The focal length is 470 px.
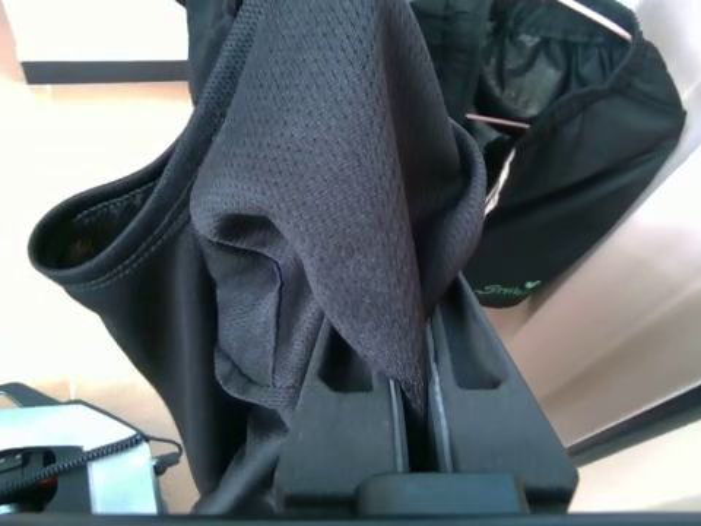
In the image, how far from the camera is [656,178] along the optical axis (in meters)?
0.530

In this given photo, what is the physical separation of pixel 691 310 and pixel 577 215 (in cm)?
18.4

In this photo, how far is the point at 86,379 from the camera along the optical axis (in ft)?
3.626

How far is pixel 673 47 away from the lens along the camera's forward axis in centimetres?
48.4

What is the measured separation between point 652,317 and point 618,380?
11.4 centimetres

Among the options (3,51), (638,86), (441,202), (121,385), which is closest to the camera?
(441,202)

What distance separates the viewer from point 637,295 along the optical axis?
0.606m

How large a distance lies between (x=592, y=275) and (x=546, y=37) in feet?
1.110

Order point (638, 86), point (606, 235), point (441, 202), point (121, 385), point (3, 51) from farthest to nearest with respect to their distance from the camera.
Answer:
point (3, 51) → point (121, 385) → point (606, 235) → point (638, 86) → point (441, 202)

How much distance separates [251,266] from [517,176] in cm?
45.2

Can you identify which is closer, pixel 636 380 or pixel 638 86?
pixel 638 86

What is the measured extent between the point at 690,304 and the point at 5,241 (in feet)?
4.894

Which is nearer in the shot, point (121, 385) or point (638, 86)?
point (638, 86)

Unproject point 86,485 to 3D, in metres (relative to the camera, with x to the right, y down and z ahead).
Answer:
(-0.443, 0.375, 0.791)

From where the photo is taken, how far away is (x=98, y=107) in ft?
5.106

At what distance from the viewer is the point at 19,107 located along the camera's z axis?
1483mm

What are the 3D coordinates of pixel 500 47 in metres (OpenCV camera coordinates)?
(0.147, -0.212, 0.458)

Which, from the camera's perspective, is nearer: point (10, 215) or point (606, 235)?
point (606, 235)

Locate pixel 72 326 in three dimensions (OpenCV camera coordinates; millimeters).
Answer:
(-686, 157, 1166)

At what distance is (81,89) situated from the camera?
1.572 m

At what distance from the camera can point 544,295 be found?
72.5 cm

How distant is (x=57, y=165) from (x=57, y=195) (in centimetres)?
12.2

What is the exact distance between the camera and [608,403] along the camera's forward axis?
68.1cm
